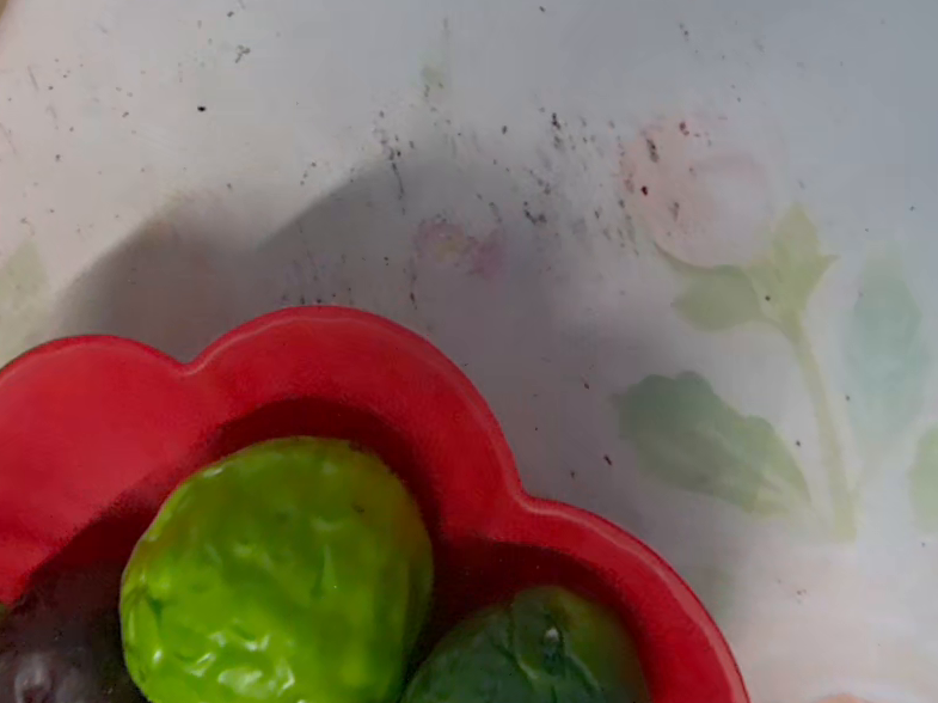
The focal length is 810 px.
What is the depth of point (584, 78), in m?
0.226
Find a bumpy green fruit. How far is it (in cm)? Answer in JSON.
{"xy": [274, 588], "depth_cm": 16.8}
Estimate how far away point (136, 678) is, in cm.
18.3
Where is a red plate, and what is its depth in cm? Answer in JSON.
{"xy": [91, 423], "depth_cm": 22.0}
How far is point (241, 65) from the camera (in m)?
0.254
